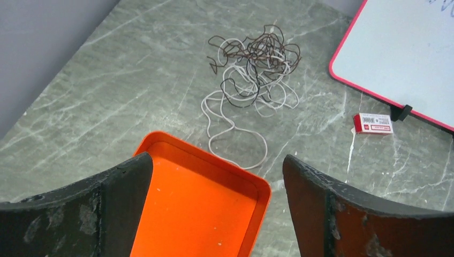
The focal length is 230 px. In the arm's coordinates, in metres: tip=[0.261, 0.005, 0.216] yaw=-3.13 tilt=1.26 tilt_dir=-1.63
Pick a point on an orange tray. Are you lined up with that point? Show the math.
Orange tray: at (207, 202)
Going straight down, the gripper lands at: (191, 190)
Error right in the picture ≈ 0.025 m
Error up in the picture ≈ -0.015 m
Picture right, in the arm's axes = (cos(yaw), sin(yaw)) = (cos(-3.13), sin(-3.13)) = (-1.000, -0.012)
Picture up, in the arm's axes = (-sin(yaw), cos(yaw)) = (0.012, -1.000)
Move = error right · picture right + error up · picture up = 0.025 · (-1.000, -0.012) + (-0.015) · (0.012, -1.000) = (-0.025, 0.015) m
Target = tip + move = (0.261, 0.005) + (-0.025, 0.015) = (0.236, 0.020) m
Length of the move = √((-0.025)² + 0.015²) = 0.029 m
Lined up (within 0.02 m)? 0.029 ≥ 0.02, so no
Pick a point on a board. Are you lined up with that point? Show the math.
Board: at (393, 59)
Going straight down, the gripper lands at: (191, 190)
Error right in the picture ≈ 0.352 m
Error up in the picture ≈ 0.240 m
Picture right, in the arm's axes = (cos(yaw), sin(yaw)) = (cos(-3.13), sin(-3.13)) = (-1.000, -0.012)
Picture up, in the arm's axes = (-sin(yaw), cos(yaw)) = (0.012, -1.000)
Move = error right · picture right + error up · picture up = 0.352 · (-1.000, -0.012) + 0.240 · (0.012, -1.000) = (-0.349, -0.244) m
Target = tip + move = (0.261, 0.005) + (-0.349, -0.244) = (-0.088, -0.239) m
Length of the move = √((-0.349)² + (-0.244)²) = 0.426 m
Lined up (within 0.02 m)? 0.426 ≥ 0.02, so no
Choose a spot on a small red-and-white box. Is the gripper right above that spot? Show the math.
Small red-and-white box: at (371, 123)
Going straight down, the gripper lands at: (191, 190)
Error right in the picture ≈ 0.325 m
Error up in the picture ≈ 0.130 m
Picture right, in the arm's axes = (cos(yaw), sin(yaw)) = (cos(-3.13), sin(-3.13)) = (-1.000, -0.012)
Picture up, in the arm's axes = (-sin(yaw), cos(yaw)) = (0.012, -1.000)
Move = error right · picture right + error up · picture up = 0.325 · (-1.000, -0.012) + 0.130 · (0.012, -1.000) = (-0.323, -0.134) m
Target = tip + move = (0.261, 0.005) + (-0.323, -0.134) = (-0.062, -0.129) m
Length of the move = √((-0.323)² + (-0.134)²) = 0.350 m
Lined up (within 0.02 m)? 0.350 ≥ 0.02, so no
